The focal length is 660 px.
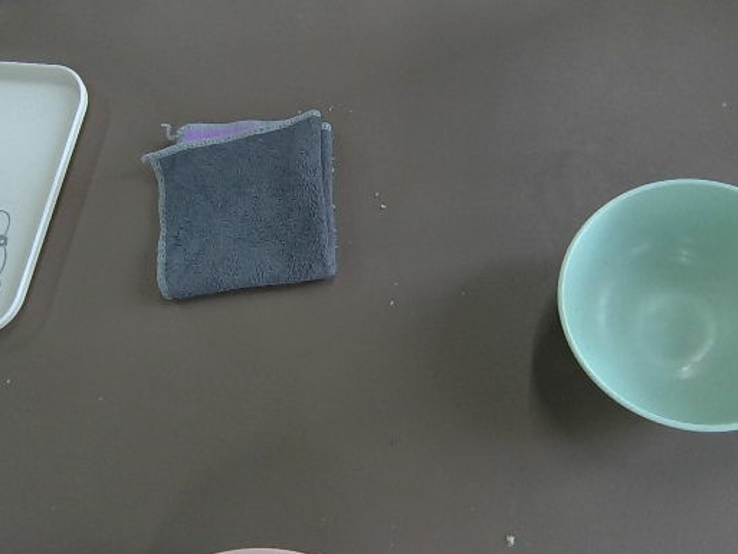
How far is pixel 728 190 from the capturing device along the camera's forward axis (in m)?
0.358

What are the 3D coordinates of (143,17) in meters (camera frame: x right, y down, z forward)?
(-0.184, -0.211, 0.538)

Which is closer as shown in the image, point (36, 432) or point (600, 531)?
point (600, 531)

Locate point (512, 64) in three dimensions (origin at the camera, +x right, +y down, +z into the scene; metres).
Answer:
(0.100, -0.149, 0.468)

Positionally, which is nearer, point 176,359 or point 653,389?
point 653,389

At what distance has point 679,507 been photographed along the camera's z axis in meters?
0.369

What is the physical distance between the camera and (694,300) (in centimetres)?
38.8

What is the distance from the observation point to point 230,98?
50.1cm

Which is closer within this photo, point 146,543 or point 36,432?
point 146,543

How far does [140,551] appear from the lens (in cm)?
41.3

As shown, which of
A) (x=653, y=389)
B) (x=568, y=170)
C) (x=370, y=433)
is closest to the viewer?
(x=653, y=389)

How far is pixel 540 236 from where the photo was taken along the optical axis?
0.428 metres

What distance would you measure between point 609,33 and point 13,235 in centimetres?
45.5

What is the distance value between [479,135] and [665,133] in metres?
0.118

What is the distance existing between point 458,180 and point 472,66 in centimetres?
8.8

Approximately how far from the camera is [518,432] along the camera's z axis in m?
0.395

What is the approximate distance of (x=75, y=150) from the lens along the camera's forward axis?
512mm

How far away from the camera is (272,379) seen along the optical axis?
43.1 centimetres

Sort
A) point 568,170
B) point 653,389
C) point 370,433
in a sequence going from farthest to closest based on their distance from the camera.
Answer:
1. point 568,170
2. point 370,433
3. point 653,389

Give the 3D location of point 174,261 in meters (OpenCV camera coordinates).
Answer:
(-0.133, -0.011, 0.453)

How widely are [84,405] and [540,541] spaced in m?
0.306

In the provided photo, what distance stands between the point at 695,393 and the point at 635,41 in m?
0.242

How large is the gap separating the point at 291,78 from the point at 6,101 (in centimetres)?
24.0
